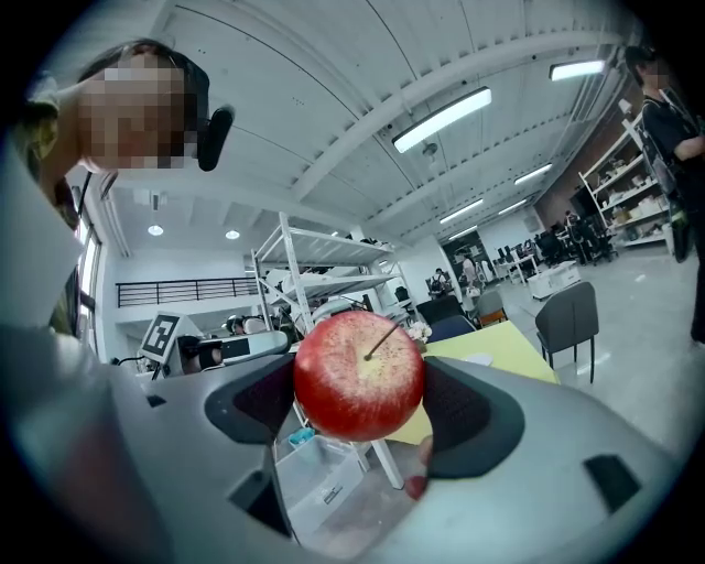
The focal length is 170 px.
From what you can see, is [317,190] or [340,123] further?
[317,190]

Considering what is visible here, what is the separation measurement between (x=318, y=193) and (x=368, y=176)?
828 millimetres

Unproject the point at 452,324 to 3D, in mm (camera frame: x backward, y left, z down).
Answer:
(-1246, -794, 392)

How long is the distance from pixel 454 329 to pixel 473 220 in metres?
5.66

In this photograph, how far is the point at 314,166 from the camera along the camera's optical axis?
5.935 ft

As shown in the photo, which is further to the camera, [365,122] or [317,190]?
[317,190]

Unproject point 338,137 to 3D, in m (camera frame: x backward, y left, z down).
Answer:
(-1.586, 0.206, -1.623)

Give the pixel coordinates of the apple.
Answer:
(359, 375)

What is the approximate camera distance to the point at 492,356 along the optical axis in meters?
0.56

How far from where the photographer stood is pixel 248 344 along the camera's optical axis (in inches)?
6.07

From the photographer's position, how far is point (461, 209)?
370.4cm

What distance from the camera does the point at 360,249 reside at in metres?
2.18

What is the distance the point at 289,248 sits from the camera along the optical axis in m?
1.14

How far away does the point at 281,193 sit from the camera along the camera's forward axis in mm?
1975

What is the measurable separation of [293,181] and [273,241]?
1.23 metres

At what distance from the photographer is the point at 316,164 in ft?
5.86

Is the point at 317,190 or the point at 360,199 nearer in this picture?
the point at 317,190

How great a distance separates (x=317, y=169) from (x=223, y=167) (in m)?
1.12
